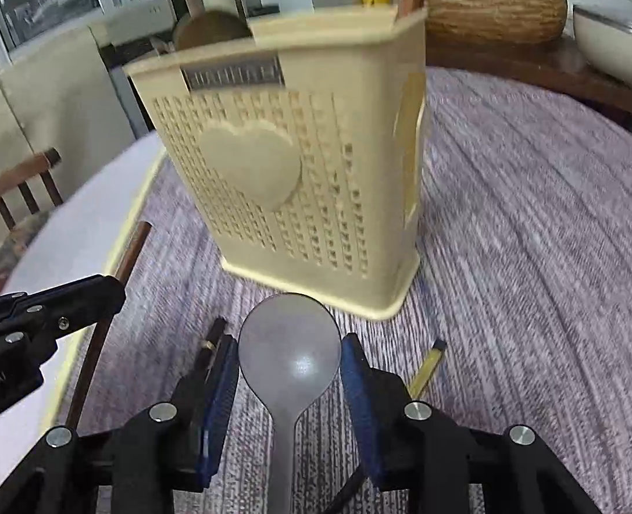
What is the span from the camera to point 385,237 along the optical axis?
0.160 meters

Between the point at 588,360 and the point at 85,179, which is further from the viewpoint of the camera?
the point at 85,179

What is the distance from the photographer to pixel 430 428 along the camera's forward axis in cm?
7.1

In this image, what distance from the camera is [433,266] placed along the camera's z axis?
0.733 ft

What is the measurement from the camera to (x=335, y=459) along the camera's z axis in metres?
0.150

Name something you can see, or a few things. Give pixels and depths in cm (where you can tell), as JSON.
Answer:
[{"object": "black chopstick", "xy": [208, 342]}, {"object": "pan", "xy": [630, 46]}, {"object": "grey metal spoon", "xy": [290, 349], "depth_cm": 11.8}]

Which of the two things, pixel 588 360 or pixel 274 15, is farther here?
pixel 274 15

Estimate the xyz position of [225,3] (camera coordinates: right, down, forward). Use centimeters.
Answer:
(-17.8, -53.1, 59.4)

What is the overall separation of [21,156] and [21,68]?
0.765ft

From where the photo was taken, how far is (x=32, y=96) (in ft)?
2.058

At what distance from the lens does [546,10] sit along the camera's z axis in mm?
460

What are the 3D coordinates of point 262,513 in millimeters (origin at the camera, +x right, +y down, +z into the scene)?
(-22, 119, 134)

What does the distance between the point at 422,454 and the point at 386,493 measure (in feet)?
0.312

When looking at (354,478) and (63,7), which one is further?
(63,7)

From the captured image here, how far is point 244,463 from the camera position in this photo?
0.502 feet

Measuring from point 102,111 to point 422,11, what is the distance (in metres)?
0.996

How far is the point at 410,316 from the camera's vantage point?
20.1 cm

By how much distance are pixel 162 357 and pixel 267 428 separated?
0.086m
